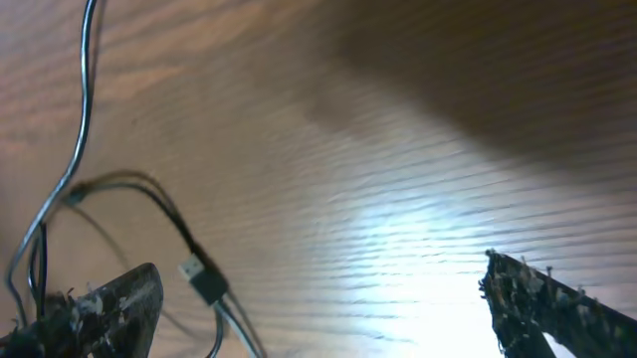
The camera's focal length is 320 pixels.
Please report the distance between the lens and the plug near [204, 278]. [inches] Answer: 7.9 inches
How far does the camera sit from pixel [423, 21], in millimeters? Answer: 131 millimeters
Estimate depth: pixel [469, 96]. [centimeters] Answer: 13.0 centimeters
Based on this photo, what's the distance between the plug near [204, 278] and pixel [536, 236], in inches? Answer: 7.0 inches
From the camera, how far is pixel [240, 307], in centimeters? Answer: 20.7 centimeters
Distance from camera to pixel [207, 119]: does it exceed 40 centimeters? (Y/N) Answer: N
